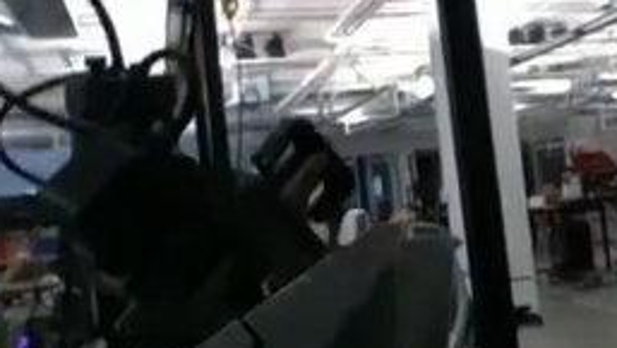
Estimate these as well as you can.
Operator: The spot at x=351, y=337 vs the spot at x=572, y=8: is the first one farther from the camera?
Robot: no
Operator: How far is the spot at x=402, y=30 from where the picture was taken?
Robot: 5.80m
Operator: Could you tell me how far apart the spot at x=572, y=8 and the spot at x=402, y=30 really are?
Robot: 1.35m
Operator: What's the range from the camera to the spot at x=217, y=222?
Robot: 0.41m
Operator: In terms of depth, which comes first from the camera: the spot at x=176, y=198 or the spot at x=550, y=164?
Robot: the spot at x=176, y=198
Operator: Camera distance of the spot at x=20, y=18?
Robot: 5.68m
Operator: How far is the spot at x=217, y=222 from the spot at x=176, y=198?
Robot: 0.02m
